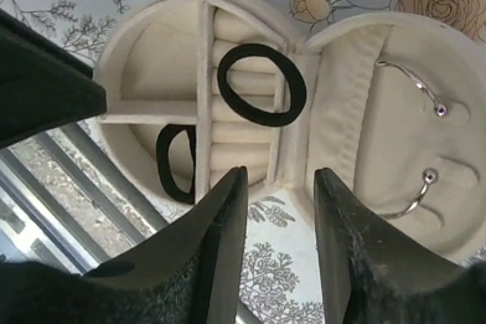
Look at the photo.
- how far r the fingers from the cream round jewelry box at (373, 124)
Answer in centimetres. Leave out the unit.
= 4.9
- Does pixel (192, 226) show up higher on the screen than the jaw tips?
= no
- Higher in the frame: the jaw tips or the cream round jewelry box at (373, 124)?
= the cream round jewelry box at (373, 124)
